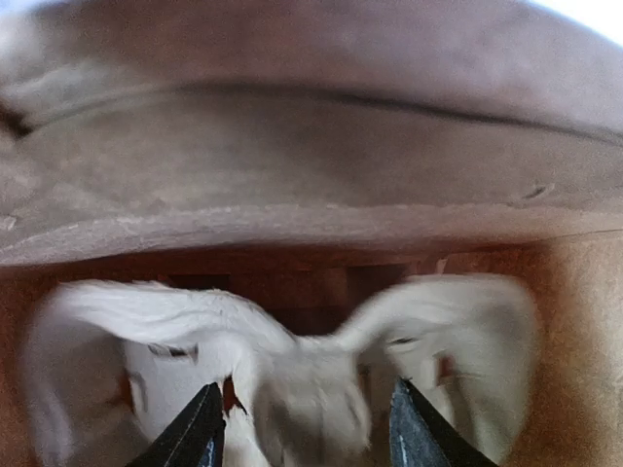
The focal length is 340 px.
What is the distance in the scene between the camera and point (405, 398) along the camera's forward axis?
8.1cm

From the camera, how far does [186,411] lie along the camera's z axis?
7.5 cm
